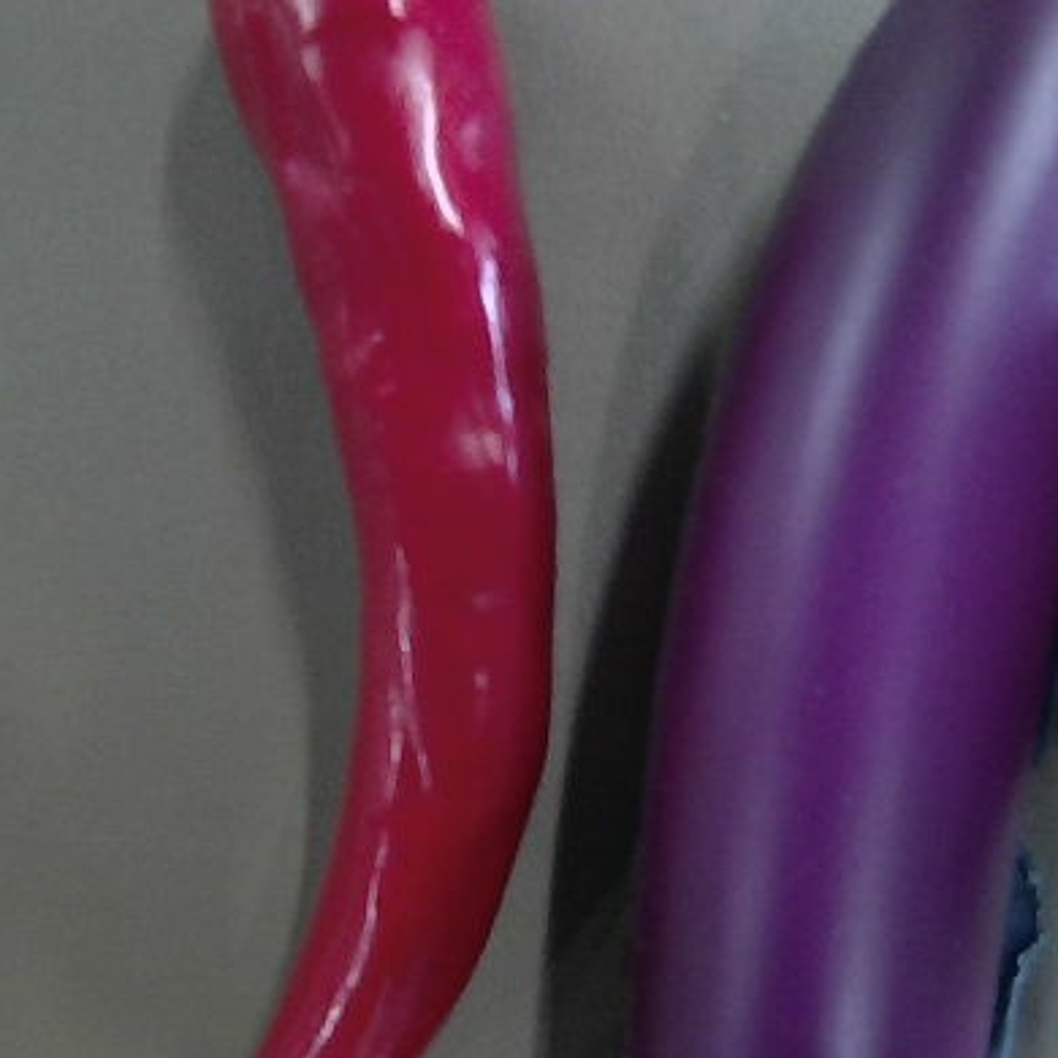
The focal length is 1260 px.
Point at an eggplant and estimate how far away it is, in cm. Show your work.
Pixel: (977, 218)
Opposite edges: (673, 596), (1049, 677)
Span in the image = sqrt((1049 - 673)^2 + (677 - 596)^2) = 385 px
True span ≈ 4.1 cm
Distance = focal length * true span / span in the image = 1260 * 4.1 / 385 = 13.4 cm
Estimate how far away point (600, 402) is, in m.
0.167
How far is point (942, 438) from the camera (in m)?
0.130
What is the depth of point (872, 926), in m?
0.131
